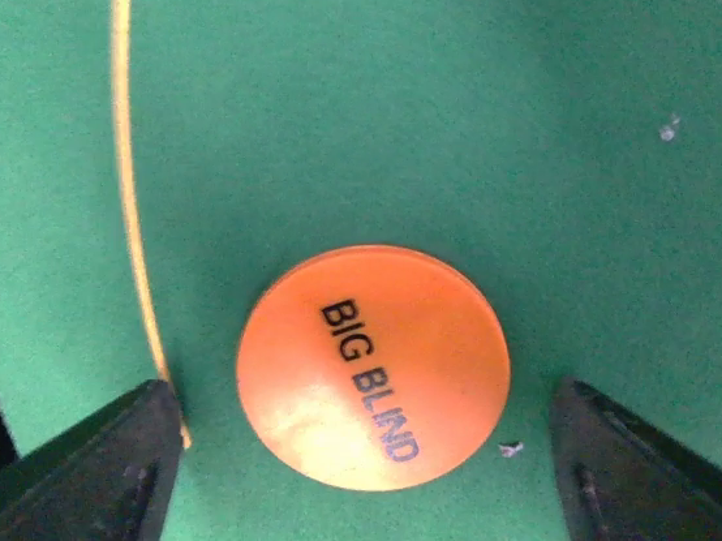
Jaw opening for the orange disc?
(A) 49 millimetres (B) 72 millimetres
(A)
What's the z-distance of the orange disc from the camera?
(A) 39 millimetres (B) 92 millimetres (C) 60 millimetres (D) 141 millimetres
(B)
